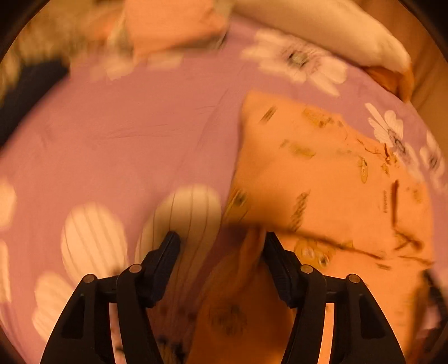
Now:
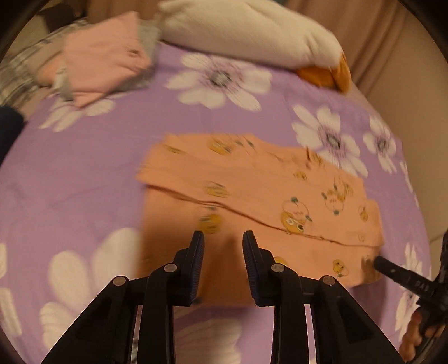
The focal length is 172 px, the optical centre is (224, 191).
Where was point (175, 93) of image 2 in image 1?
[254, 61]
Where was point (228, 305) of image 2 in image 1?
hidden
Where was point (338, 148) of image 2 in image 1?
[404, 154]
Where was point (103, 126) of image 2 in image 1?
[171, 73]
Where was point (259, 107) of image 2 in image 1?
[337, 94]
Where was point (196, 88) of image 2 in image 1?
[275, 61]
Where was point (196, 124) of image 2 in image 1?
[283, 91]
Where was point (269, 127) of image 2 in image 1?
[350, 115]
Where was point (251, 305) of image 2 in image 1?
hidden
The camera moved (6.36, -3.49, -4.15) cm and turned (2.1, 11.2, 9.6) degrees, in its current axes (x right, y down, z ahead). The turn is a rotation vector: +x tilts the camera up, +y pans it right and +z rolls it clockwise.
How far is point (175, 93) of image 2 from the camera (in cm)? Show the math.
Same point in image 1: (254, 61)
Lens distortion: too large to triangulate
Estimated depth ≈ 29.8 cm
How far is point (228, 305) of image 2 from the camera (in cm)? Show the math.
Same point in image 1: hidden, so can't triangulate
Estimated depth ≈ 14.2 cm
